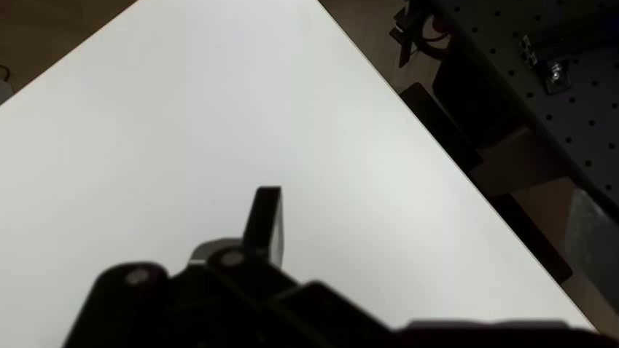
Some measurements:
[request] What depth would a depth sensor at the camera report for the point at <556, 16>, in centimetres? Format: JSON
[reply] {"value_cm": 56.9}
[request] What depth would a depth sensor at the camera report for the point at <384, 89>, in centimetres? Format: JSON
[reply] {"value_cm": 66.1}
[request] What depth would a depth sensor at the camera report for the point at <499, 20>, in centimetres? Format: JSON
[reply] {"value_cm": 57.6}
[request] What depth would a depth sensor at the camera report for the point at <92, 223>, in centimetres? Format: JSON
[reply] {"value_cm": 69.5}
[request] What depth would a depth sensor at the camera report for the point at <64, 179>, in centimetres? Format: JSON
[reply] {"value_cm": 70.7}
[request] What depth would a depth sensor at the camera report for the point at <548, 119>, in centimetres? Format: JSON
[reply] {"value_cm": 55.7}
